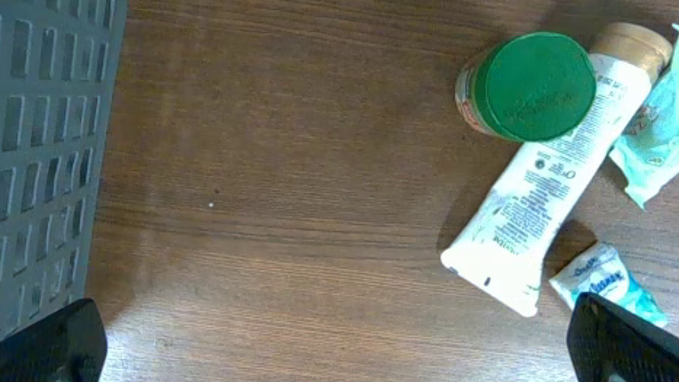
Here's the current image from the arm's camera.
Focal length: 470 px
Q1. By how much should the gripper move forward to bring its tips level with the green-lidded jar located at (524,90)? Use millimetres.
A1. 196 mm along the approach axis.

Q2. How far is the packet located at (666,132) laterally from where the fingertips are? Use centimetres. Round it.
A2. Something like 22 cm right.

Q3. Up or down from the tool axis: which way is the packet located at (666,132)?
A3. It's down in the gripper's frame.

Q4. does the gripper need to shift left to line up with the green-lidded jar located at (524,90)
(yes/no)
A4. No

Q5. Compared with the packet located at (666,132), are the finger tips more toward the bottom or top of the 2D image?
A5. The finger tips are nearer the bottom of the 2D image than the packet located at (666,132).

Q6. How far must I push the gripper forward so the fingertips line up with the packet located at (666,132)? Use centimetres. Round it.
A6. Around 22 cm forward.

